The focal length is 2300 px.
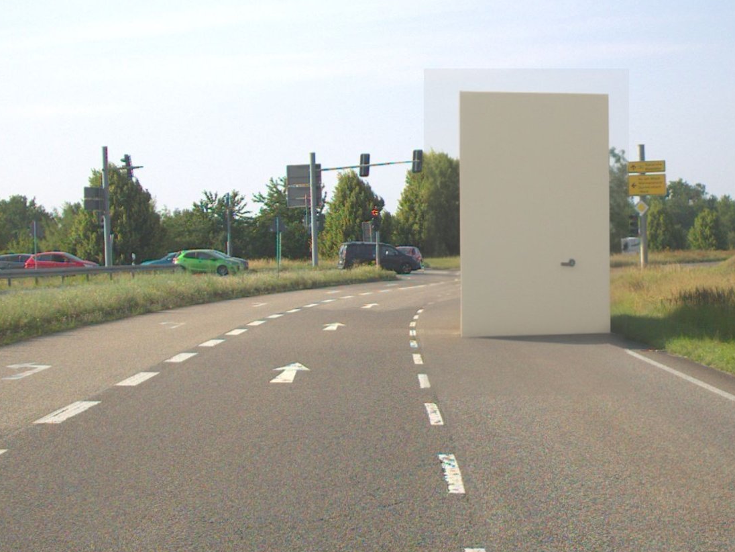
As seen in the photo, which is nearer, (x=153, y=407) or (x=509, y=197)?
(x=153, y=407)

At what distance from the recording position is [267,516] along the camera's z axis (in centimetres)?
1342

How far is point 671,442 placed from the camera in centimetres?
1887

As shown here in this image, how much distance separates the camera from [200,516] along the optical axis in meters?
13.2

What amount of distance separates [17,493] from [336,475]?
93.7 inches

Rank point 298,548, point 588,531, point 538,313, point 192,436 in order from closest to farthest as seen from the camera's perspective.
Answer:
point 298,548
point 588,531
point 192,436
point 538,313

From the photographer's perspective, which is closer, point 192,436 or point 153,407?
point 192,436

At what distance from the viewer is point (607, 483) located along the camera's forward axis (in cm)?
1537

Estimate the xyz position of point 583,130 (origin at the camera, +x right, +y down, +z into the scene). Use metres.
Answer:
(3.59, -2.40, 38.35)

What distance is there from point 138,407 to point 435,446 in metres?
5.09

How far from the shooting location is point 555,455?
17300 millimetres

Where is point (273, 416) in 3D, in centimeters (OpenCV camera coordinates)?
(-86, 128, 2117)

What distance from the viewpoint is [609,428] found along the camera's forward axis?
65.8ft

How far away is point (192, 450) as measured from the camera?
1750 cm

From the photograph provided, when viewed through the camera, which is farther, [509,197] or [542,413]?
[509,197]

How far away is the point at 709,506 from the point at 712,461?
3222 millimetres

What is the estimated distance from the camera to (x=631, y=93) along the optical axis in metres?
38.1

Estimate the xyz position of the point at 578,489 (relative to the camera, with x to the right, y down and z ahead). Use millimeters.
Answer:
(1364, 1376, 14864)

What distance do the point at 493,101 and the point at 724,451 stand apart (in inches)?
827

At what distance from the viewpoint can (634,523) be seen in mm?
13105

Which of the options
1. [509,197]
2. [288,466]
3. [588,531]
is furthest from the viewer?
[509,197]

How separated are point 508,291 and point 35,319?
30.2ft

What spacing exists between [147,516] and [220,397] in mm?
10354
